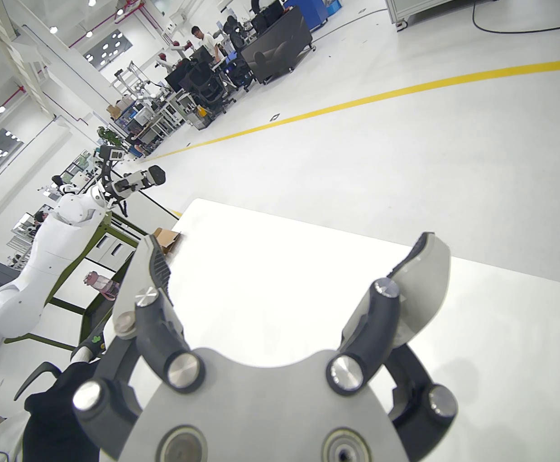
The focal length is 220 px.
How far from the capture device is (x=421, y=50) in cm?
170.7

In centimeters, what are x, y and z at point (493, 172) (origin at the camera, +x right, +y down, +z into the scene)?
(92.9, -25.0, 86.3)

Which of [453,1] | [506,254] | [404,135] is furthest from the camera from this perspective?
[453,1]

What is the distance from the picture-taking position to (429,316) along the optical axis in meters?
0.07

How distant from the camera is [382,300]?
0.240ft

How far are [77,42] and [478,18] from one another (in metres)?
8.30

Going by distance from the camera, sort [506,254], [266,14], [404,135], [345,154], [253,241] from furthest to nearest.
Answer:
[266,14], [345,154], [404,135], [506,254], [253,241]

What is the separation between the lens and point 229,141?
118.47 inches

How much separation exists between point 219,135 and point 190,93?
3.002 feet

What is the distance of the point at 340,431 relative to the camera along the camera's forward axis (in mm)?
49

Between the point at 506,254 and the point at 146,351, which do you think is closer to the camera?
the point at 146,351

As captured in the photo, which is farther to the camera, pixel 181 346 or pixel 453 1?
pixel 453 1

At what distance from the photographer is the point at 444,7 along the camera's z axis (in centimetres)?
194.5

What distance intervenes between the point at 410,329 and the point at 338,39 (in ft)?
14.26

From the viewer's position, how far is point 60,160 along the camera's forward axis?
4.65 m

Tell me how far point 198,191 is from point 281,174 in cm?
128.5

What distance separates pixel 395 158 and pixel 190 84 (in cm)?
357.2

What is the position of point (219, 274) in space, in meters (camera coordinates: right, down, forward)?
(-0.151, 0.105, 0.539)

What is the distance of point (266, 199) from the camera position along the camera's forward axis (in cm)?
172.5

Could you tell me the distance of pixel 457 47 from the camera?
1.46 metres

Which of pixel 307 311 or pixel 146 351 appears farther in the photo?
pixel 307 311

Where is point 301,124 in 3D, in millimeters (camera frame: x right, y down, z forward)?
(214, -1086, 2108)

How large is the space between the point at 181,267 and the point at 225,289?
0.23 m
